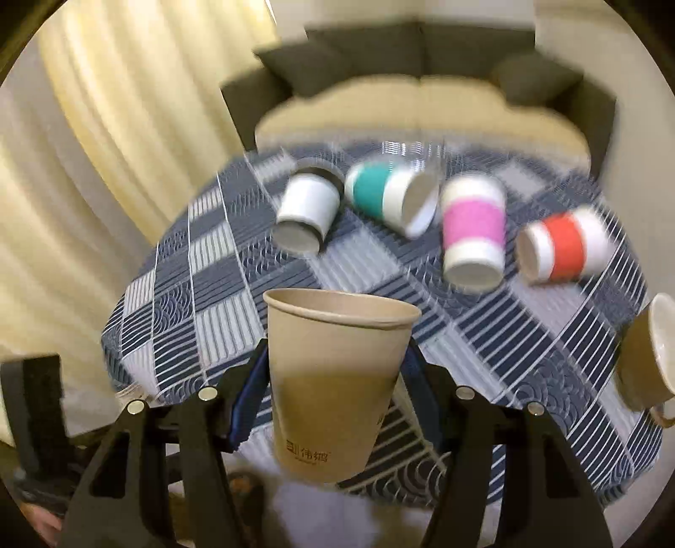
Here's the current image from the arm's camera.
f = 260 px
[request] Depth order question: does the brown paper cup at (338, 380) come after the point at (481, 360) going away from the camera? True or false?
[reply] False.
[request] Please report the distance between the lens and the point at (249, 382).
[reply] 8.5 cm.
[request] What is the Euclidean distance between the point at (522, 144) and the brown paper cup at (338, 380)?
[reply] 78.8 cm.
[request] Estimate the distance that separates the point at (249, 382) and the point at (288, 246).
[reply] 21.3 cm.
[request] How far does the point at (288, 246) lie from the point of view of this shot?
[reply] 28.4 cm.
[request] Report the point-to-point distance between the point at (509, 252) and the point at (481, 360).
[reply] 13.1 cm.
